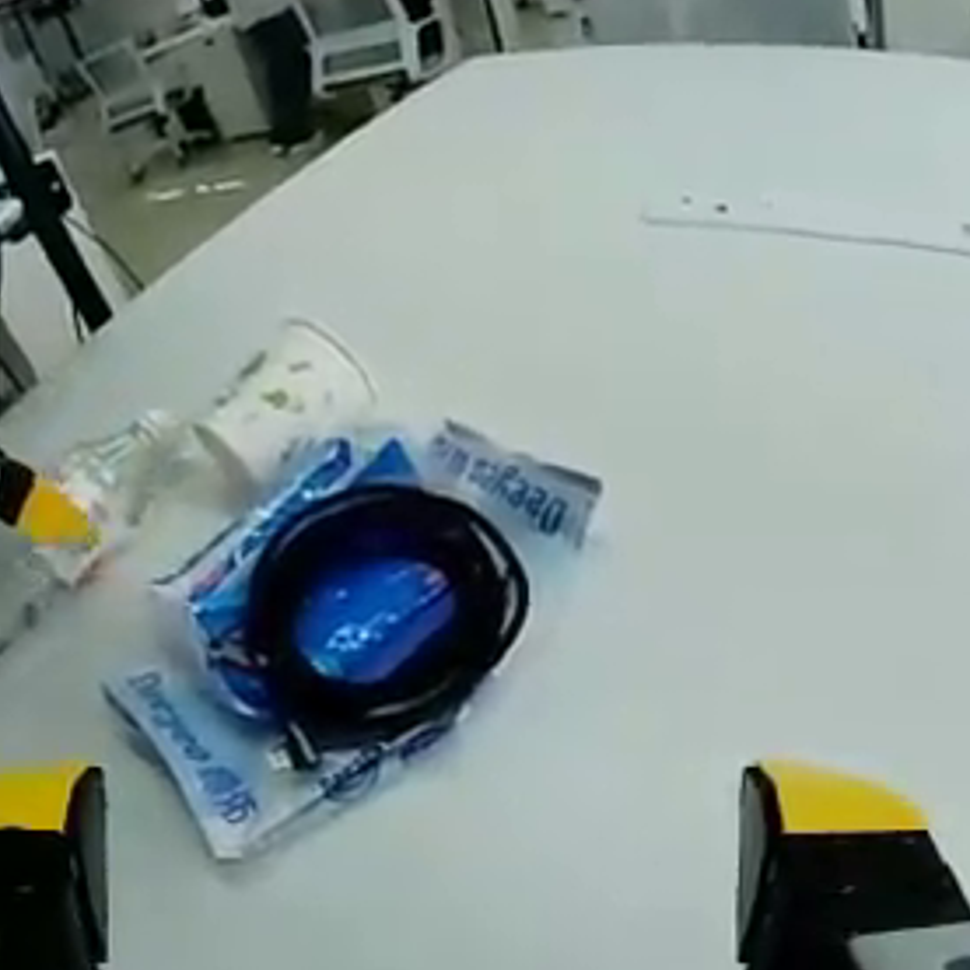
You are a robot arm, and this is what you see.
how long is the thing, the paper cup at column 302, row 393
[a] 7.9 inches
[b] 3.5 inches
[c] 5.3 inches

b

